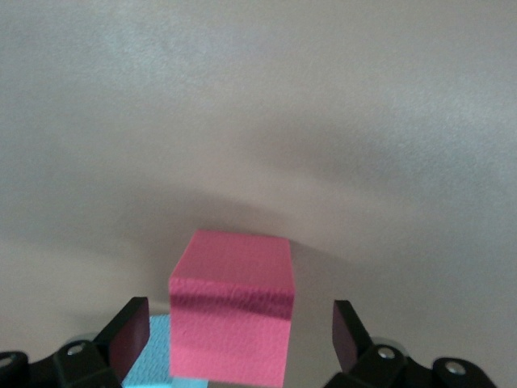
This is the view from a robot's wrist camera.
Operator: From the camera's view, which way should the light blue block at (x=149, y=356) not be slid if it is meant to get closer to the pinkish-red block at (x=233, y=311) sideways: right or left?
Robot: left
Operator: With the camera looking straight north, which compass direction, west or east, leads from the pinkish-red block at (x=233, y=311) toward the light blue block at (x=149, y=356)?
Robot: west
